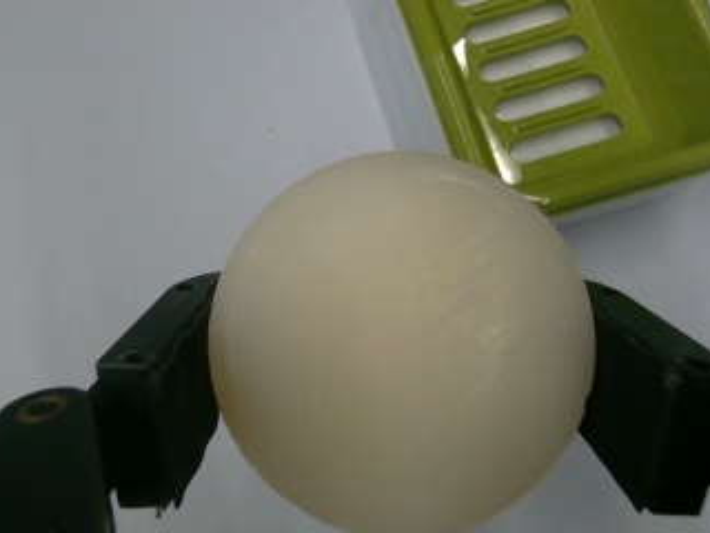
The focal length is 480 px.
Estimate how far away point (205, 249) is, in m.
0.19
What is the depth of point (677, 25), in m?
0.16
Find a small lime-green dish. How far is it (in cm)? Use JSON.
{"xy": [591, 92], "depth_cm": 17.9}
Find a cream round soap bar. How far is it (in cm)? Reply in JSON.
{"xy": [402, 332], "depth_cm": 7.0}
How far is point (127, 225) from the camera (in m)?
0.19
